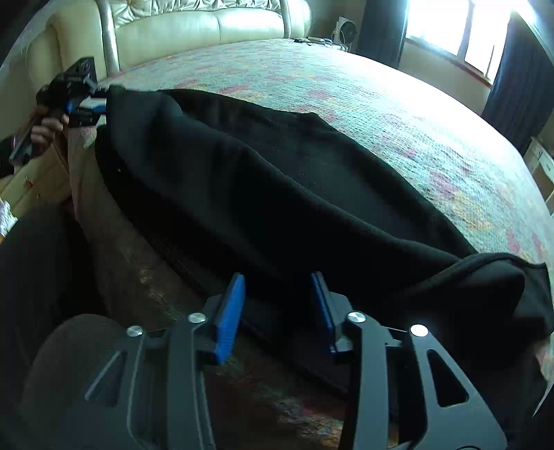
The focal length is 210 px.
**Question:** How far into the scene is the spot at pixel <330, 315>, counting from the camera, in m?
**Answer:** 0.079

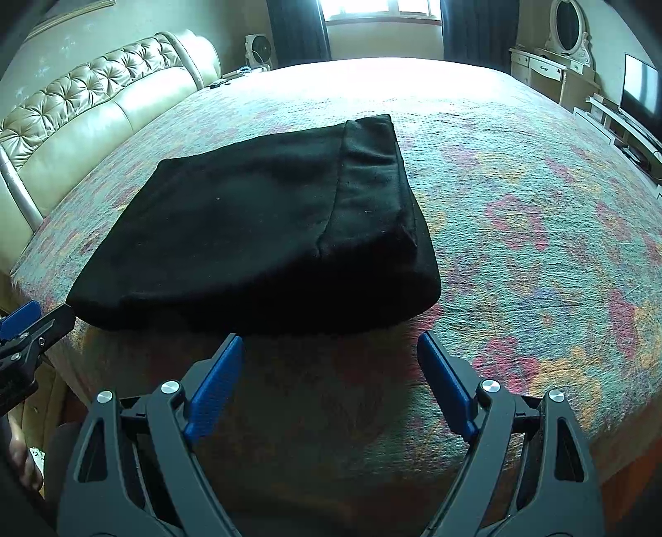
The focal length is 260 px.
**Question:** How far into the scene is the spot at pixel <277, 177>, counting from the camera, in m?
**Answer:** 0.184

